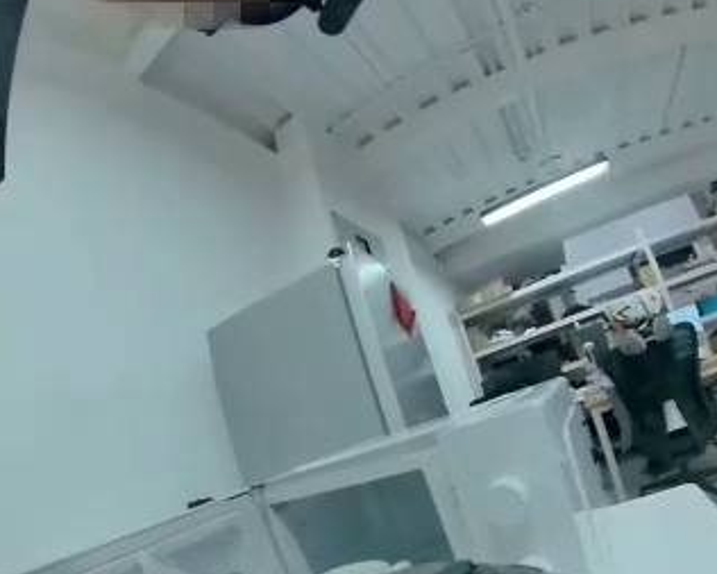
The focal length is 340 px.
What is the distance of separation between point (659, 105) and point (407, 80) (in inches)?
91.16

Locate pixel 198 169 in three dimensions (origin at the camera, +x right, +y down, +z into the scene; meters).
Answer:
(-0.713, -0.535, 1.596)

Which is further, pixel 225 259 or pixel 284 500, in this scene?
pixel 225 259

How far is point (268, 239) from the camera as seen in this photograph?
5.796 feet

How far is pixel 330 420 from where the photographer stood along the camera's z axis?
2.735 feet

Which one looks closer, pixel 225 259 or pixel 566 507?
pixel 566 507

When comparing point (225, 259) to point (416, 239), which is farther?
point (416, 239)

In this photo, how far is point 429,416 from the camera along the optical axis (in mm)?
911

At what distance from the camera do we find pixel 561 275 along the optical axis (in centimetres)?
290.2

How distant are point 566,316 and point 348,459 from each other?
329.4 cm

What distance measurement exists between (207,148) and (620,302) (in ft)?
6.813

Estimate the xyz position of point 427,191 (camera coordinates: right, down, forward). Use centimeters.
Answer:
(60.3, -89.9, 325.1)

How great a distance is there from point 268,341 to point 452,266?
3398 mm

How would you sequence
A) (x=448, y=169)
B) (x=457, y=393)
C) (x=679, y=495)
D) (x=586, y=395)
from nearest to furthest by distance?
(x=679, y=495), (x=586, y=395), (x=457, y=393), (x=448, y=169)

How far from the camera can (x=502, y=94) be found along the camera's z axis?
6.732 ft

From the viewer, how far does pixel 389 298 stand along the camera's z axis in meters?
1.037

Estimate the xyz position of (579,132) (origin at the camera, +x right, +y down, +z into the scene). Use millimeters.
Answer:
(1823, -1515, 2687)

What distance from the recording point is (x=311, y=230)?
1.847 m

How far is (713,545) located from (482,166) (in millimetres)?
3257

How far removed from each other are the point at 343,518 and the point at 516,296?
9.952 ft

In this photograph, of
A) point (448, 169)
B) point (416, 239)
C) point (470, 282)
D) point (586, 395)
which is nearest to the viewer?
point (586, 395)

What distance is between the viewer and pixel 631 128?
261.7cm

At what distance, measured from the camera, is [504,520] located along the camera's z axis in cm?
20.1
